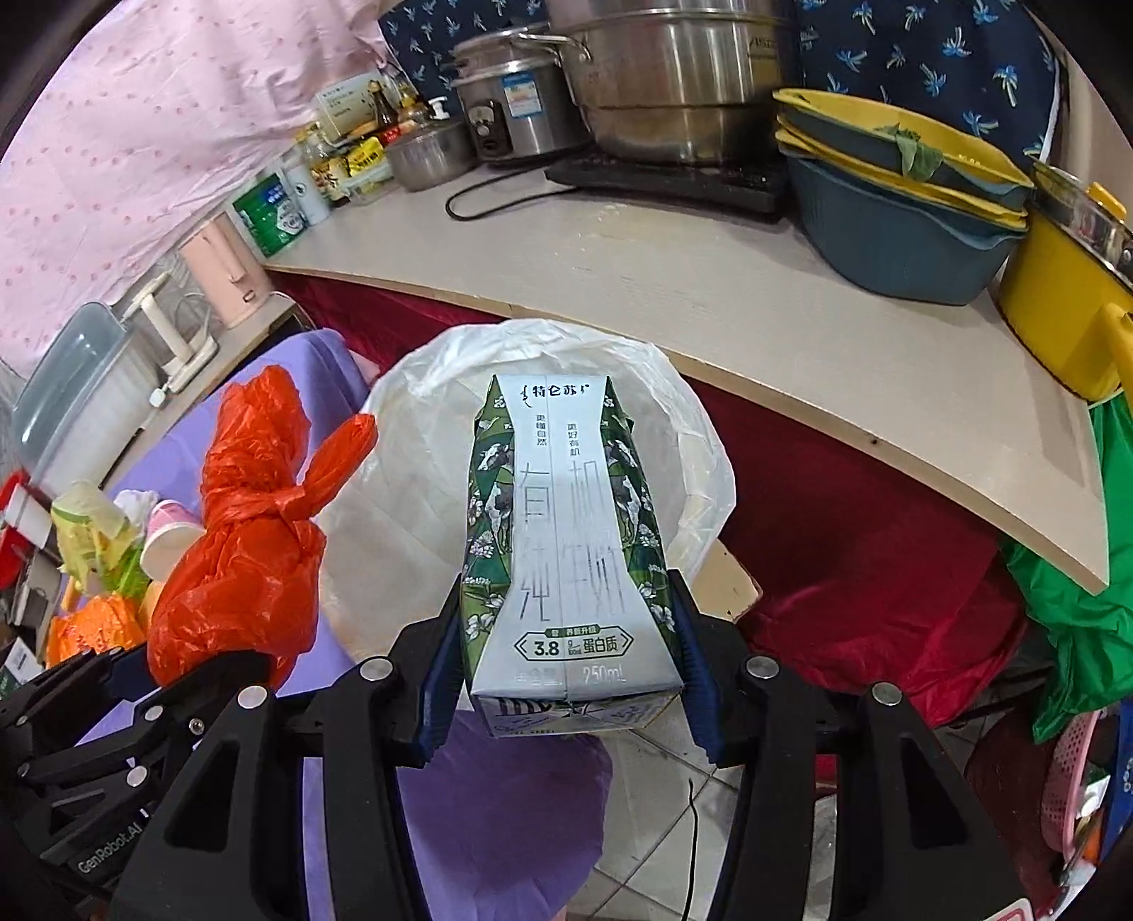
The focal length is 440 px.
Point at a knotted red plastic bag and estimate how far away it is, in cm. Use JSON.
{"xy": [246, 586], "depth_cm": 10.1}
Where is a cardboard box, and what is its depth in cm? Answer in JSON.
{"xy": [564, 586], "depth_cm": 10.0}
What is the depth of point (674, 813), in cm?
66.5
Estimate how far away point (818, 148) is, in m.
0.202
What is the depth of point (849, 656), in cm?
46.3
